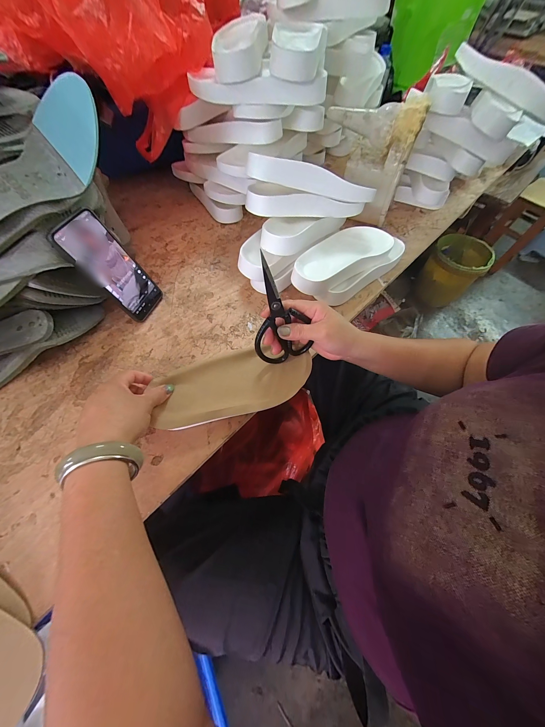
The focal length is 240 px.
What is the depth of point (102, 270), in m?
0.39
